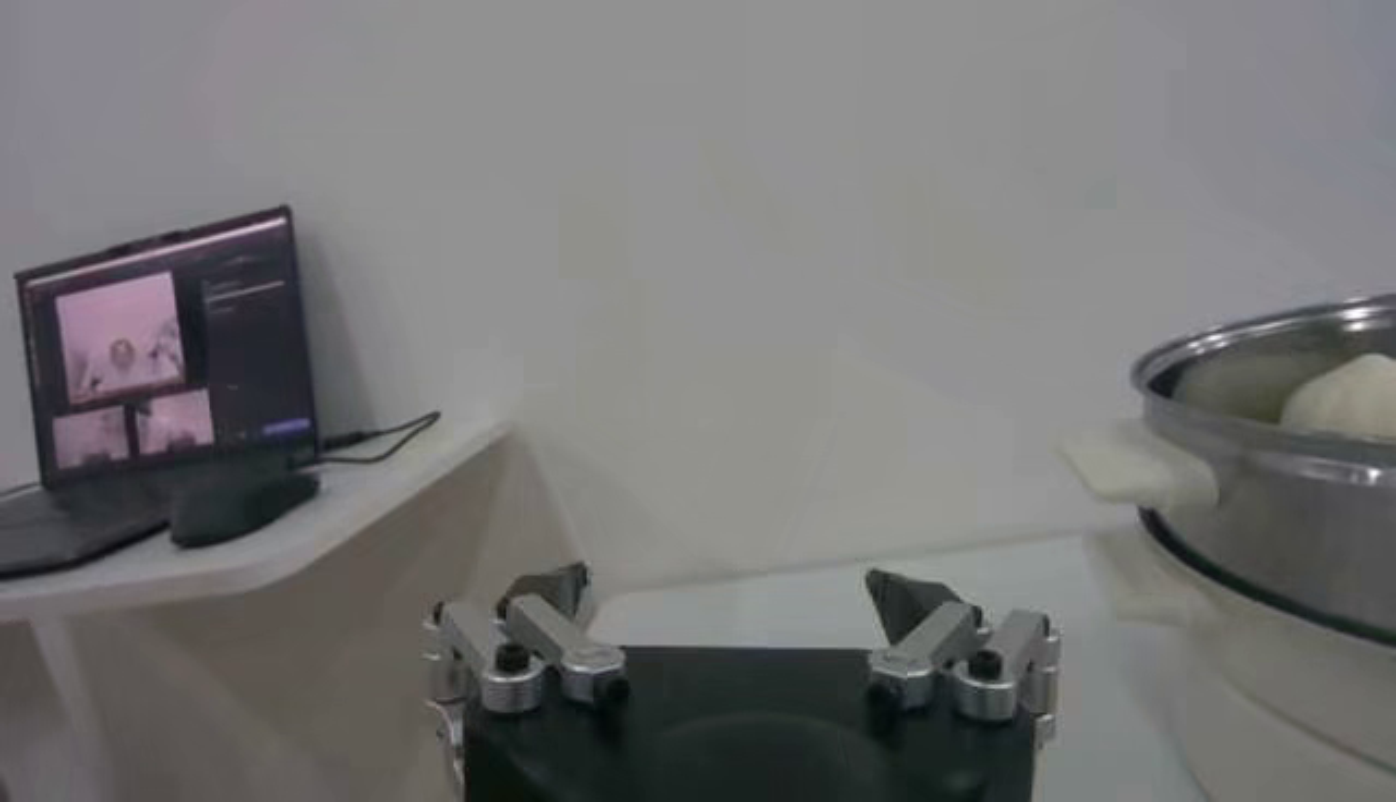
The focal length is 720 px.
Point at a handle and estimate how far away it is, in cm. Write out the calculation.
Pixel: (1130, 467)
Opposite edges: (1060, 451), (1213, 474)
Apparent size = sqrt((1213 - 1060)^2 + (474 - 451)^2) = 155 px
Real size: about 6.9 cm
Distance from the camera = focal length * real size / apparent size = 720 * 6.9 / 155 = 32.1 cm
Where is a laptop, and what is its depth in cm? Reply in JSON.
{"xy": [166, 351], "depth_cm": 73.8}
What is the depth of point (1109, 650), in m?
0.50
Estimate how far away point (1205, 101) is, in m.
0.59
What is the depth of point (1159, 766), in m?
0.40
